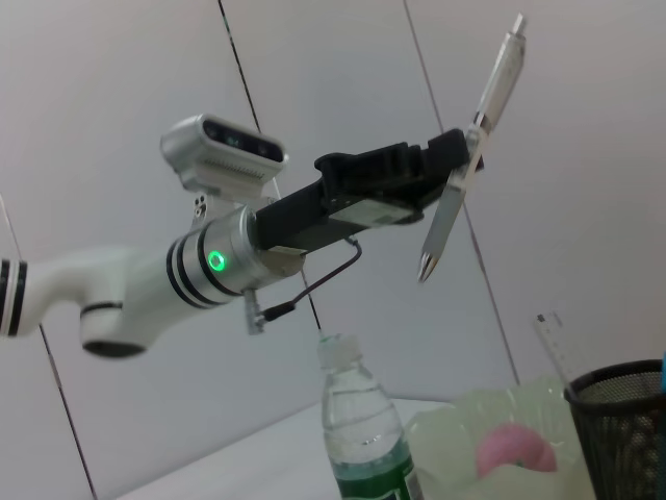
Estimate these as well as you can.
Q: What distance is the surface at (x=66, y=45) from the camera at? In cm, please. Just the number.
A: 91.4
Q: i need the depth for the surface at (x=311, y=284)
In cm, please. Just the number.
A: 105.9
Q: How far back from the lens is the surface at (x=479, y=294)? In cm, please. Just the number.
A: 75.8
